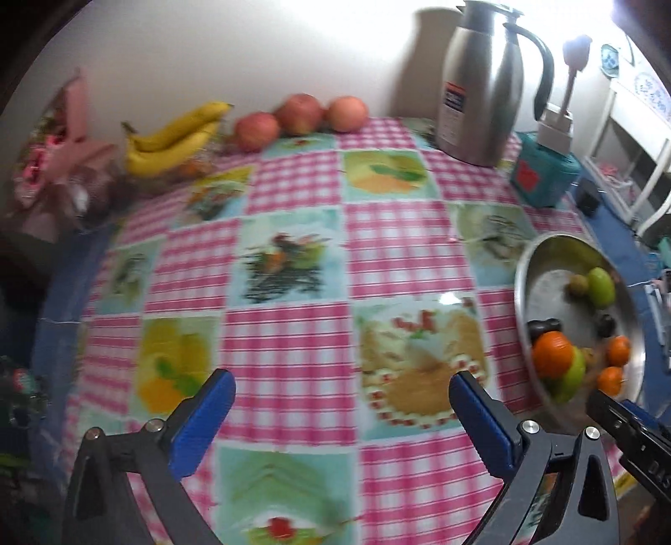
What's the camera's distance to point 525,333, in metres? 0.167 m
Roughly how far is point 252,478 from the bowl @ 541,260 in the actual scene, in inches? 13.8 in
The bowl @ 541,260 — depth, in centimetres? 21.7 cm
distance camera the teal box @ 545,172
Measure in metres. 0.219 m
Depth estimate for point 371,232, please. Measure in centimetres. 26.3 cm
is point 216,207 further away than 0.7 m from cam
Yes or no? no
